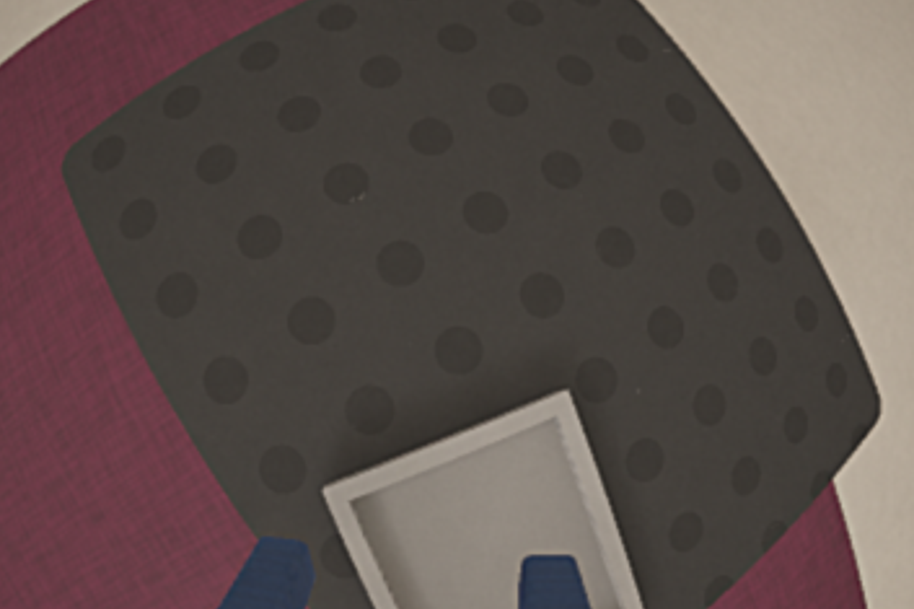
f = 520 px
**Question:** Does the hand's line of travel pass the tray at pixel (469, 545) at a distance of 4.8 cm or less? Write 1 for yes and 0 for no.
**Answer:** 0

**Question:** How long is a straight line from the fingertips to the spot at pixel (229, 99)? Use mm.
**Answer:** About 204 mm

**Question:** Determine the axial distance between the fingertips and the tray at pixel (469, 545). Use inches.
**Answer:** About 3.0 in

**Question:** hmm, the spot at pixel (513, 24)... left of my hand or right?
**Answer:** Right

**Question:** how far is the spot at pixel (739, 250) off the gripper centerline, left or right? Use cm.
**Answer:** Right by 13.2 cm

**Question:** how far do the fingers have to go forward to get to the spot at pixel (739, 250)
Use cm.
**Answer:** About 16.5 cm

